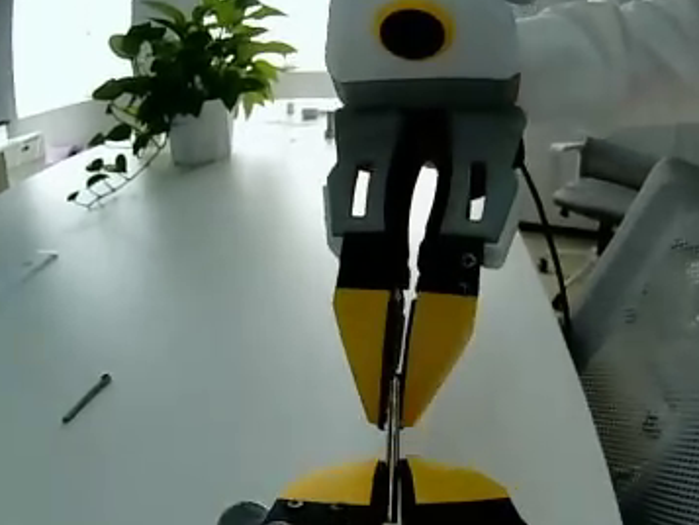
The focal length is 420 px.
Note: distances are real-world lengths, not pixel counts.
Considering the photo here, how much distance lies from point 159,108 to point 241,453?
0.666 metres

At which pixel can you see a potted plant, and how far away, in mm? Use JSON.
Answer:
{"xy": [198, 75], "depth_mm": 636}

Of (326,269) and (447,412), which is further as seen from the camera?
(326,269)

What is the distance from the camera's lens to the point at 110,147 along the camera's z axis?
3.481ft

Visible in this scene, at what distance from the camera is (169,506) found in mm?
173

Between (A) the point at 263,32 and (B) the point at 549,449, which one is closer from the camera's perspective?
(B) the point at 549,449

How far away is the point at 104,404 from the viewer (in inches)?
9.19

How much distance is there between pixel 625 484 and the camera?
182 mm

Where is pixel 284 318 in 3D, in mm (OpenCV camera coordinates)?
(-51, 44, 323)

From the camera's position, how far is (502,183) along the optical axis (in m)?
0.148

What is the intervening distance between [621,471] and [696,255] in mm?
150

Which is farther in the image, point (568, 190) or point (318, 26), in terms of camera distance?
point (318, 26)

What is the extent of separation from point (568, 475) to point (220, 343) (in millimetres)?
249

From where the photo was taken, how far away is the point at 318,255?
0.417 metres

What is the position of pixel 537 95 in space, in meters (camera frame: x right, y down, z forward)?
(0.110, -0.102, 0.215)

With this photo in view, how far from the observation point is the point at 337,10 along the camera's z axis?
0.128 metres

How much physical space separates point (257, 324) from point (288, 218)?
0.218 meters

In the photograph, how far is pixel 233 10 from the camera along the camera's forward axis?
2.198 feet
